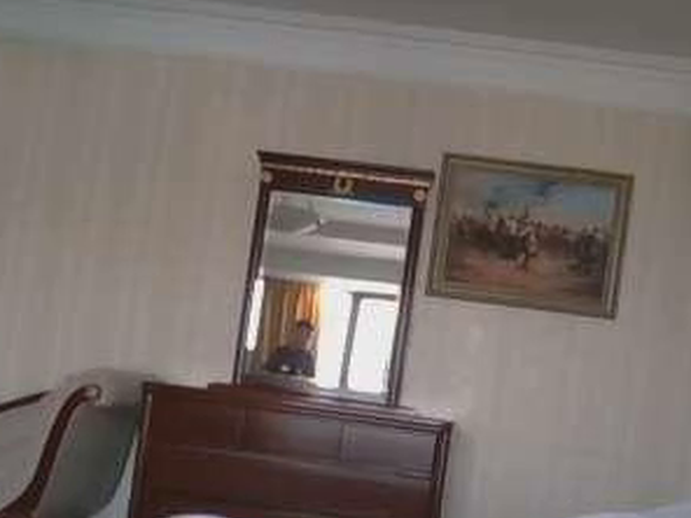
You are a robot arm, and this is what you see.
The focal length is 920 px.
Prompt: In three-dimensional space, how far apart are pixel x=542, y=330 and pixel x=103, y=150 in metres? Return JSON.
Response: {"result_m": 2.00}

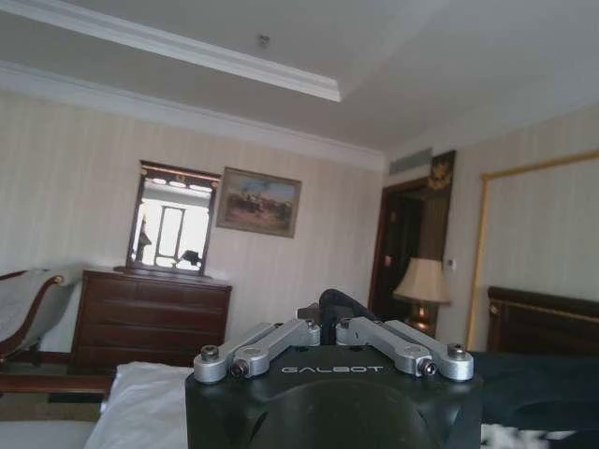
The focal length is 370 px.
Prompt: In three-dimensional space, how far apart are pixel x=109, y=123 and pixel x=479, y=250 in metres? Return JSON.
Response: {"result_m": 3.27}

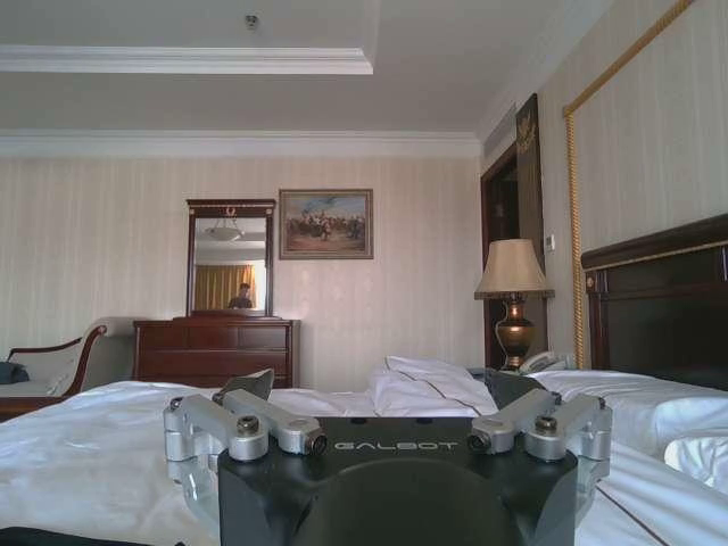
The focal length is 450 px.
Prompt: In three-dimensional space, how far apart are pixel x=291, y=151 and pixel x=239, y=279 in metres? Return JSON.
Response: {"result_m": 1.18}

